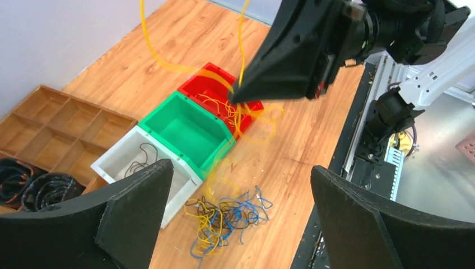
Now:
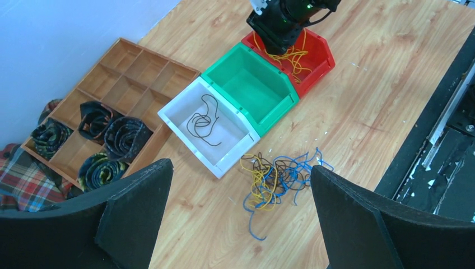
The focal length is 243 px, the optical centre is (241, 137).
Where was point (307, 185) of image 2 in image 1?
[251, 222]
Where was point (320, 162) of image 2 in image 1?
[260, 199]
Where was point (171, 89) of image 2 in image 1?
[104, 138]
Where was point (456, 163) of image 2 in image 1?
[366, 186]
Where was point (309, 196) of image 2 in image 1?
[253, 233]
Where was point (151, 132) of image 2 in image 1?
[83, 187]
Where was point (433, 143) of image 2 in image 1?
[348, 170]
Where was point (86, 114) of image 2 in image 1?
out of view
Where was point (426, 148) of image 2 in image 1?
[343, 175]
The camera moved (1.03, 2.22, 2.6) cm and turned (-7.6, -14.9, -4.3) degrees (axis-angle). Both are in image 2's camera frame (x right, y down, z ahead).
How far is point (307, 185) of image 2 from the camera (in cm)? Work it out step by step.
In image 1: (251, 222)
Lens distortion: small
Without the rotation = (251, 222) rotated by (7.6, 14.9, 4.3) degrees = (309, 193)
Shift in y = 193 - 185 = 8 px, too small to triangulate
Estimated depth: about 48.4 cm
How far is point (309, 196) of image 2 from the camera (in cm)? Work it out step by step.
In image 1: (253, 233)
Lens distortion: small
Without the rotation = (253, 233) rotated by (7.6, 14.9, 4.3) degrees = (311, 204)
Shift in y = 204 - 196 = 8 px, too small to triangulate
Estimated depth: about 47.9 cm
